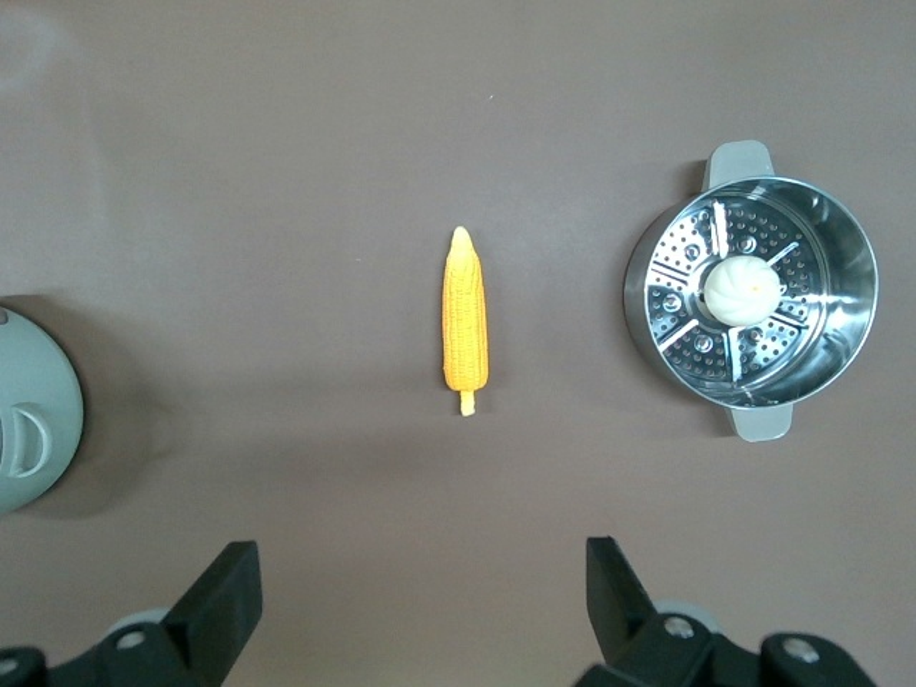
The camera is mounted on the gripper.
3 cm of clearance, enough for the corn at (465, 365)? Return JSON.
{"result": false}

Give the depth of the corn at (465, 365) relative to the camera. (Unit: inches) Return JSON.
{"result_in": 23.3}

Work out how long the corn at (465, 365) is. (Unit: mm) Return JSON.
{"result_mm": 207}

